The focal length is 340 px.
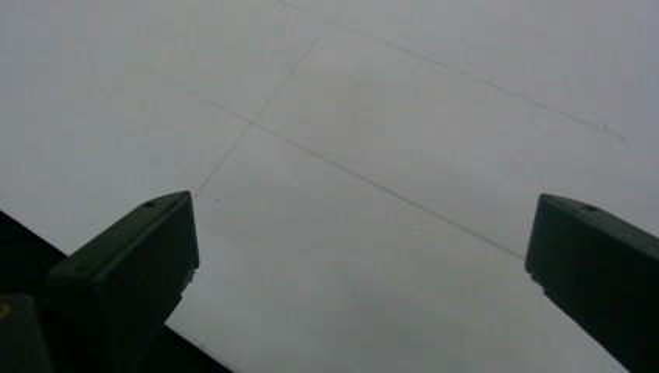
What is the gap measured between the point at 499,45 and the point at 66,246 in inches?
10.80

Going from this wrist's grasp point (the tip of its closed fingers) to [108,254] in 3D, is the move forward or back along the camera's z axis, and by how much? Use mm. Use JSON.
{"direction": "back", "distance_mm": 51}

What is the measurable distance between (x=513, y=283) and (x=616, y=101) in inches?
5.20

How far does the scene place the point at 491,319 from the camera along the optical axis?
15.2 centimetres

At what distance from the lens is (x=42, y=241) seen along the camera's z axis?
17.1 centimetres

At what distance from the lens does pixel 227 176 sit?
0.183 metres

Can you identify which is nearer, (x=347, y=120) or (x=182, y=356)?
(x=182, y=356)

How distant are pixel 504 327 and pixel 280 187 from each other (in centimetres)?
12.5

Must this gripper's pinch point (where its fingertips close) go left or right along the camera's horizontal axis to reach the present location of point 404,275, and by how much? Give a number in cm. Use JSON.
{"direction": "right", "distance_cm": 2.7}

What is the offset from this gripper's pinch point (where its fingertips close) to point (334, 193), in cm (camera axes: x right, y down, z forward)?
(-0.6, -0.3, 6.5)

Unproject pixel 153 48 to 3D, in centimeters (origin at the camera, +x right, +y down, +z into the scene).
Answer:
(-11.5, -8.9, 21.9)

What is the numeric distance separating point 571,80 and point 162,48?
0.845 ft

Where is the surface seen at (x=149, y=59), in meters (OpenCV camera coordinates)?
(-0.115, -0.081, 0.216)

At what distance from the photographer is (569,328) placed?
150 mm

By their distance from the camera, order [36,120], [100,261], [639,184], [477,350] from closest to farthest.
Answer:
[100,261] → [477,350] → [639,184] → [36,120]

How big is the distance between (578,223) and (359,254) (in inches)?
4.00

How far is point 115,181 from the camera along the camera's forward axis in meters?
0.183

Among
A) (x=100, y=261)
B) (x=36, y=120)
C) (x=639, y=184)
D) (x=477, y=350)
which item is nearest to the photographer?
(x=100, y=261)

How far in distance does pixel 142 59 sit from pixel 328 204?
0.156 m

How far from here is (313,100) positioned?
0.660 ft

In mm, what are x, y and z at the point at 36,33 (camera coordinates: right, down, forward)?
(-196, -103, 226)

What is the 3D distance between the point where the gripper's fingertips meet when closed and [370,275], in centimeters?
6.1

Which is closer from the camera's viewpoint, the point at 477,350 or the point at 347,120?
the point at 477,350

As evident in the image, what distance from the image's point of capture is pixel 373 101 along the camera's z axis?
20.0 cm

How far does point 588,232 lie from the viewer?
0.239 ft

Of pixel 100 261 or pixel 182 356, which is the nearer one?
pixel 100 261

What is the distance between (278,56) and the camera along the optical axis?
0.704ft
